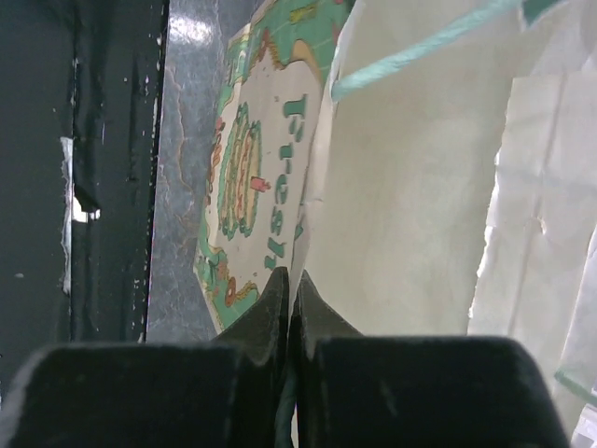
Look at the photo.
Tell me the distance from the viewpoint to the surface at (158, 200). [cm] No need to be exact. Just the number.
32
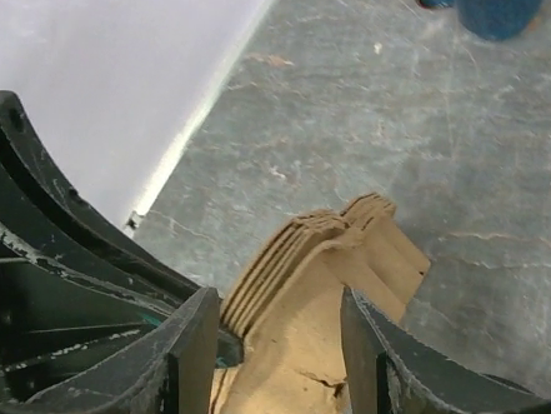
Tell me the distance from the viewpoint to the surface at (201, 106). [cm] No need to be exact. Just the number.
58
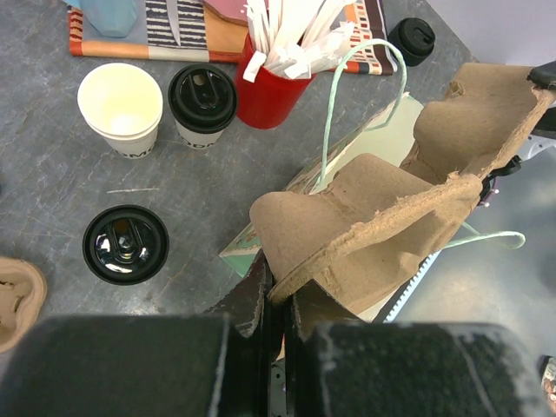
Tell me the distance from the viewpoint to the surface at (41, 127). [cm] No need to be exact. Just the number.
47
